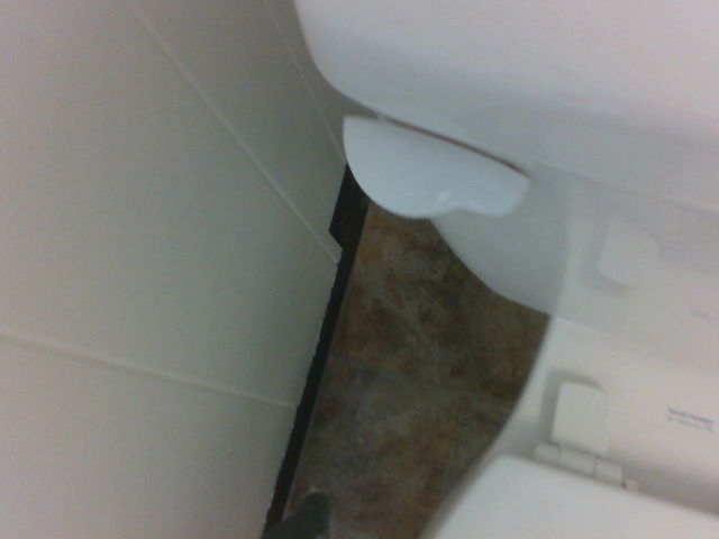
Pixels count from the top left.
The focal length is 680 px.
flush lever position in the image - x=433, y=173
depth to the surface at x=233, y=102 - 51 centimeters
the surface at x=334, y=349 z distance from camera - 92 centimeters
